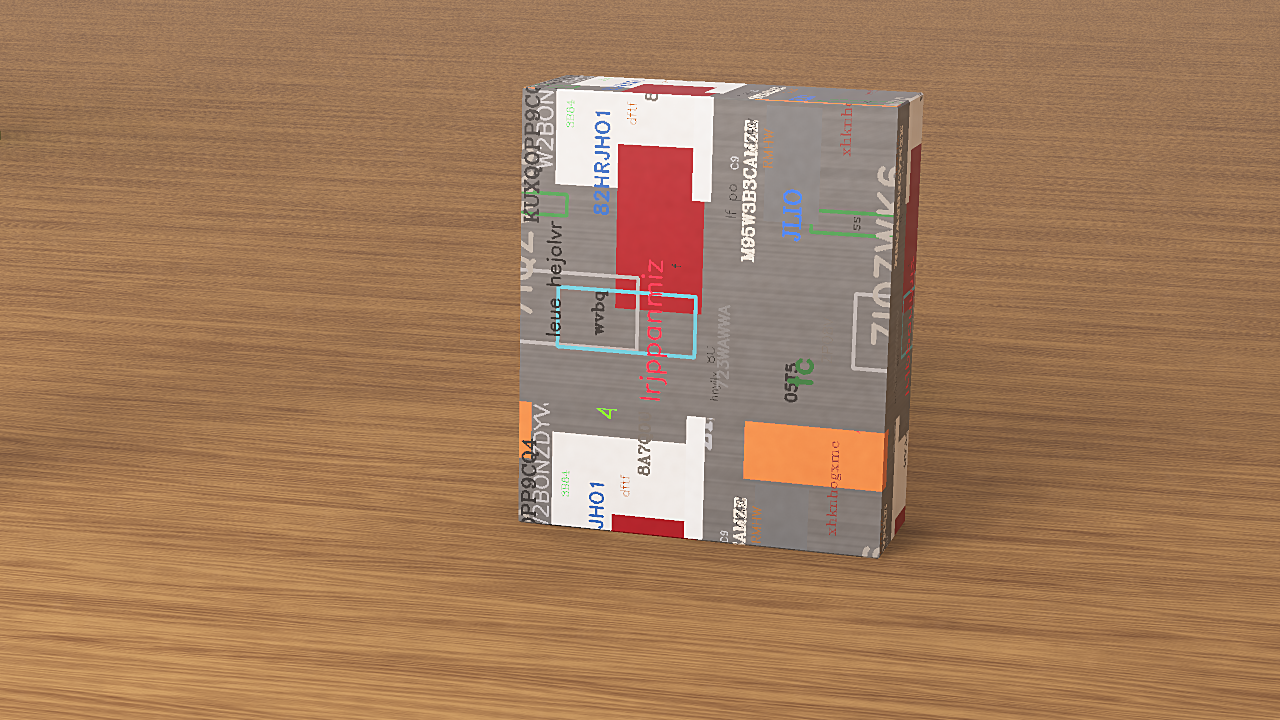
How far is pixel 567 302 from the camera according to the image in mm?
1062

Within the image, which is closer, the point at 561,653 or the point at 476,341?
the point at 561,653

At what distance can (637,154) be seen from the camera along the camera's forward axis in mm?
1039

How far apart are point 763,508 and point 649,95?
0.605ft

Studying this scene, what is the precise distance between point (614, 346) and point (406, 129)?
1.45 metres

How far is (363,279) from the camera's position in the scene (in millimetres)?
1659

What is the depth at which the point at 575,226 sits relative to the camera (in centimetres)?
105.3

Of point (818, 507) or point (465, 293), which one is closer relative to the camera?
point (818, 507)

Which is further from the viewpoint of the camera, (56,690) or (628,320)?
(628,320)

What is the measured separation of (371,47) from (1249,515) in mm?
2378

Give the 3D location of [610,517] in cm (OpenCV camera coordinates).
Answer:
(-1.3, 7.0, 107.6)

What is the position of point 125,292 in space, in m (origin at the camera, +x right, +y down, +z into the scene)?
(-0.337, -0.044, 1.597)

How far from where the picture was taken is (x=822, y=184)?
1019 millimetres

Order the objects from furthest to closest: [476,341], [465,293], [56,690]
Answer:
[465,293], [476,341], [56,690]

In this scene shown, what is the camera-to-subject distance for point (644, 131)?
103.6 centimetres

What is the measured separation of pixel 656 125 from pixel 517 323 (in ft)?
1.65

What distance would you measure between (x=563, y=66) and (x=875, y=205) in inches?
85.20

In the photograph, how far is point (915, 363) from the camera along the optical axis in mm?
1431

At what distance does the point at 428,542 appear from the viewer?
1056 mm

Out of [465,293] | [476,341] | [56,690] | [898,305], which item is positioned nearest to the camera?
[56,690]

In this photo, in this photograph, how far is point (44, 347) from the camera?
1427mm

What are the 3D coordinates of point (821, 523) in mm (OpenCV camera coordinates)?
(78, 70, 1049)

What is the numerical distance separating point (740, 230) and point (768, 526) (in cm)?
13.0
